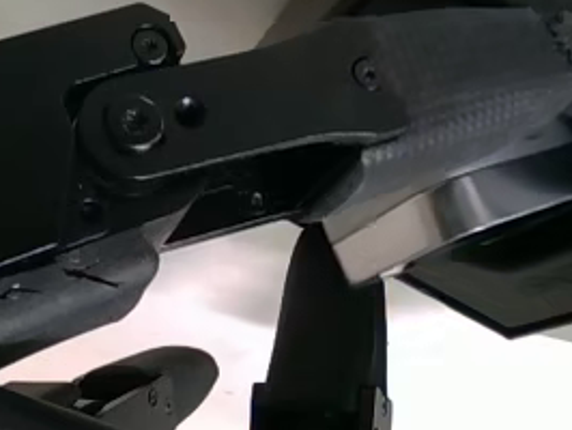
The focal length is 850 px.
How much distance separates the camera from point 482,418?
434mm

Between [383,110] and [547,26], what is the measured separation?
1.09 inches

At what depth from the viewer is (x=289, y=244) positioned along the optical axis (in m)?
0.33

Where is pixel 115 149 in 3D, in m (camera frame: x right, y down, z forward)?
(-0.017, -0.006, 0.082)

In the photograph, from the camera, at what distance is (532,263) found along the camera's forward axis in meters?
0.17

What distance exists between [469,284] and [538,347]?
0.15 meters

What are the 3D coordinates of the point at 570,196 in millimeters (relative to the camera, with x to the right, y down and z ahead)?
(45, -3, 140)

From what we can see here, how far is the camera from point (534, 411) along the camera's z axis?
0.40m

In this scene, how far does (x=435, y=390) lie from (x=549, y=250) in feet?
0.89

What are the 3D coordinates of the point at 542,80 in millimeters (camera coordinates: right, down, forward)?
(30, -16, 104)

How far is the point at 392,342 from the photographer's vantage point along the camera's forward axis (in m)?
0.38

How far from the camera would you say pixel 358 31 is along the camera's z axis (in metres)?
0.10

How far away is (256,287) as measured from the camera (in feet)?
1.26

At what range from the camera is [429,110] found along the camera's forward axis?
0.10m

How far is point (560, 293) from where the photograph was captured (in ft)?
0.58

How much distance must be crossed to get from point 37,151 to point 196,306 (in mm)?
377
